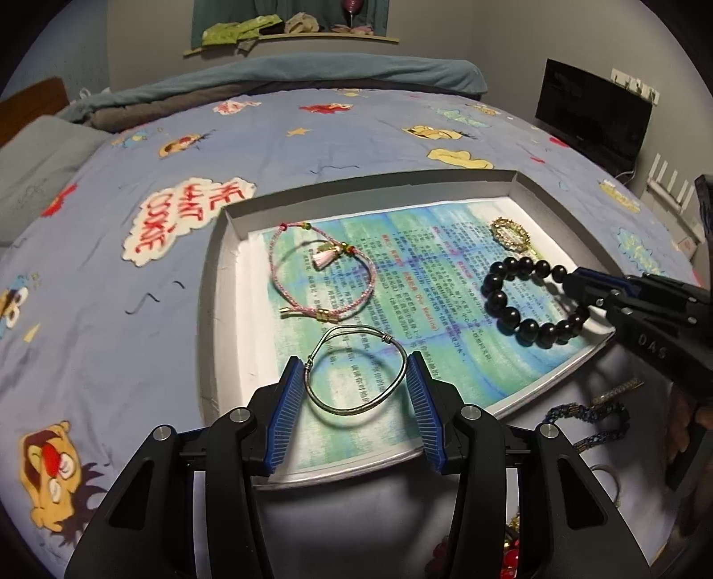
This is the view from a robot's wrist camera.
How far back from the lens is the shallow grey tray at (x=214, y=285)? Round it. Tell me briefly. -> 15 cm.
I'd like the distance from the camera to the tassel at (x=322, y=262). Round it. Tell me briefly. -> Close to 19 cm.
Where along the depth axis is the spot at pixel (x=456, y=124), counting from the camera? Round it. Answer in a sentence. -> The depth is 50 cm.
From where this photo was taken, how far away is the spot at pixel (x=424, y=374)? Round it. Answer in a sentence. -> The spot at pixel (x=424, y=374) sits about 10 cm away.
